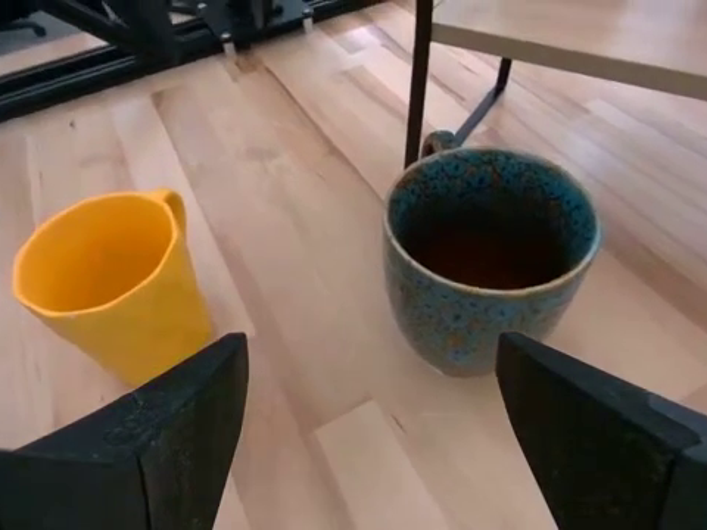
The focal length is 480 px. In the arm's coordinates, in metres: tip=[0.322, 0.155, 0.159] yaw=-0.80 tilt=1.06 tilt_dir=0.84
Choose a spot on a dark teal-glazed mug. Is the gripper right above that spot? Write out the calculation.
Dark teal-glazed mug: pixel (492, 236)
Spot straight below the gripper: (394, 523)
Gap right in the image ≈ 0.071 m
Gap up in the image ≈ 0.145 m
Image right, in the arm's axes = (cos(yaw), sin(yaw)) = (cos(-0.80), sin(-0.80)) = (0.697, -0.717)
Image up, in the arm's axes = (-sin(yaw), cos(yaw)) = (0.717, 0.697)
Move = gap right × image right + gap up × image up = 0.071 × (0.697, -0.717) + 0.145 × (0.717, 0.697) = (0.153, 0.050) m
New position = tip + move = (0.322, 0.155) + (0.153, 0.050) = (0.475, 0.205) m
Length of the move = √(0.153² + 0.050²) = 0.161 m
Lined up (within 0.02 m)? 0.161 ≥ 0.02, so no
